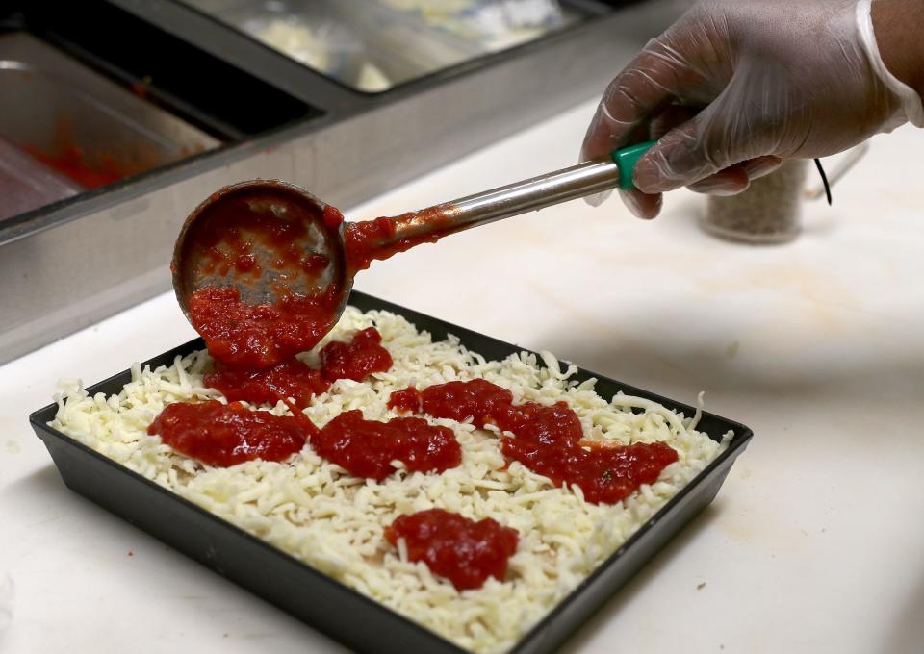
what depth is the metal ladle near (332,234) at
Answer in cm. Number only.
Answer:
72.3
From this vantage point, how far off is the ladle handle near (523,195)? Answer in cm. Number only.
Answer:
70.4
